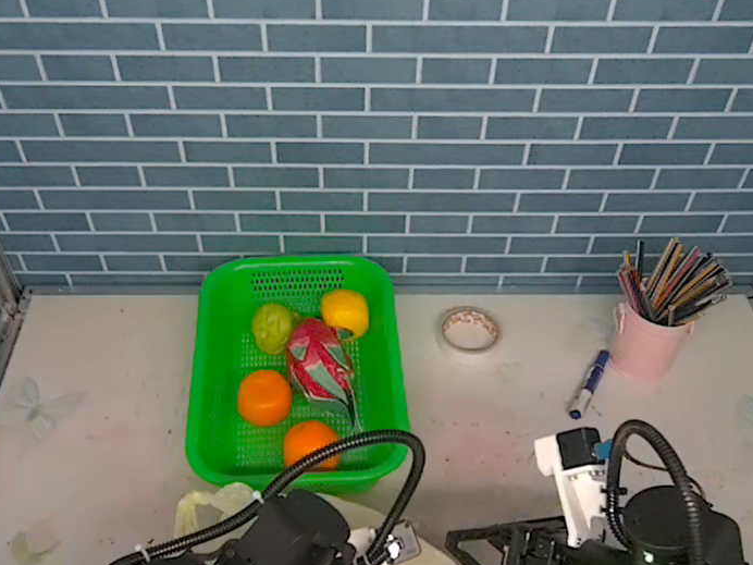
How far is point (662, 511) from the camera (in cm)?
53.9
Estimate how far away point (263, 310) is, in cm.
111.9
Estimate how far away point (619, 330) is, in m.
1.087
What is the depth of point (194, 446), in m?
0.950
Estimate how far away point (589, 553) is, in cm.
61.4
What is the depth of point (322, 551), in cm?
58.3
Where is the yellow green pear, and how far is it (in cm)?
(273, 326), 110.9 cm
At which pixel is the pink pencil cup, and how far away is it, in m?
(642, 351), 1.106 m
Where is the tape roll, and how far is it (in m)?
(468, 330), 1.188 m
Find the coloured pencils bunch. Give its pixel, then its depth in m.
(674, 290), 1.076 m
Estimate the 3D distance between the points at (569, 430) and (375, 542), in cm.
18.1
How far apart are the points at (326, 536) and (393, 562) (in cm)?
10.9
